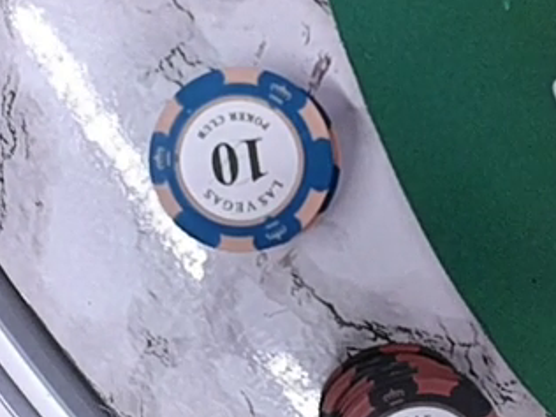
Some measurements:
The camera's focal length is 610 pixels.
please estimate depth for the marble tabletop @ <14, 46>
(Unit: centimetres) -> Depth: 14.7 centimetres.
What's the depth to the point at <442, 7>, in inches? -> Roughly 5.2 inches.
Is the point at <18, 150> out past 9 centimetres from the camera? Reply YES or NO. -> YES.
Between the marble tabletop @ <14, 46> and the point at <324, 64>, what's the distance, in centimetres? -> Best guess: 8.1 centimetres.
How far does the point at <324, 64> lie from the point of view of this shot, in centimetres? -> Estimated at 13.9 centimetres.
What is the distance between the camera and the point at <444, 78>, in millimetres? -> 134 millimetres.
